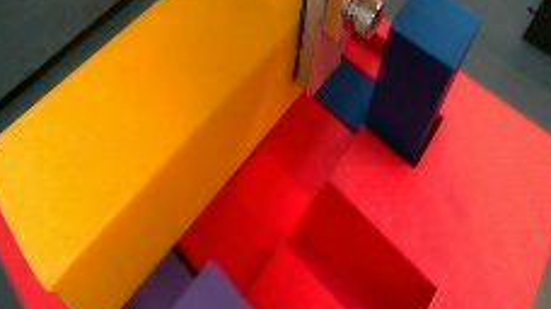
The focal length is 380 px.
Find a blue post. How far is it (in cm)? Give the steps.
Location: (419, 73)
Edge pixels: (382, 58), (448, 87)
Span in pixels = sqrt((448 - 382)^2 + (87 - 58)^2) = 72 px
Real span ≈ 3.0 cm
Depth = focal length * real span / span in pixels = 380 * 3.0 / 72 = 15.8 cm
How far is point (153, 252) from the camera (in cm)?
11.0
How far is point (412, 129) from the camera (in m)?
0.185
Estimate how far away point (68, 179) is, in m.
0.090
